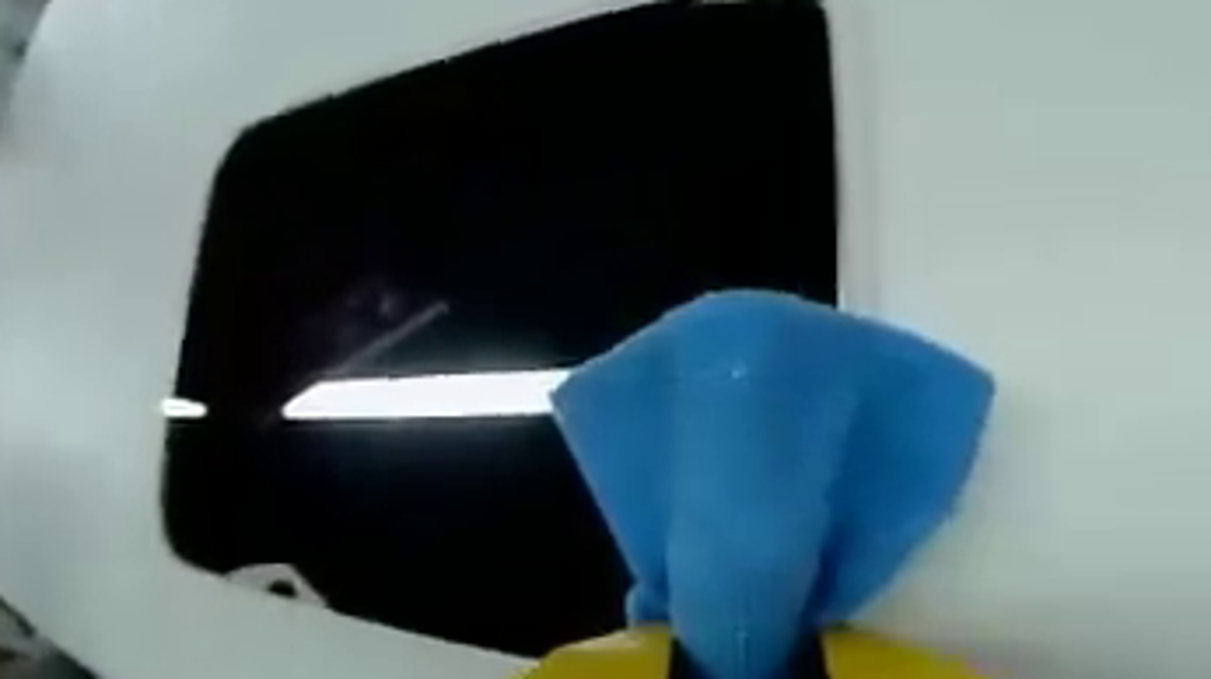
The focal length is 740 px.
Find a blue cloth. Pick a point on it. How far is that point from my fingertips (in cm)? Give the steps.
Where the fingertips would meet: pixel (771, 601), depth ≈ 12.8 cm
Blue cloth: pixel (764, 488), depth ≈ 9.9 cm
Ahead = object depth − fingertip depth = 9.9 − 12.8 = -2.9 cm
Right of the fingertips ≈ -0.4 cm
Down from the fingertips ≈ -2.9 cm
Distance = √(ahead² + right² + down²) = √((-2.9)² + (-0.4)² + (-2.9)²) = 4.1 cm
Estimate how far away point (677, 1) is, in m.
0.177
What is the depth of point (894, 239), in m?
0.146
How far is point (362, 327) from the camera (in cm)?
18.3
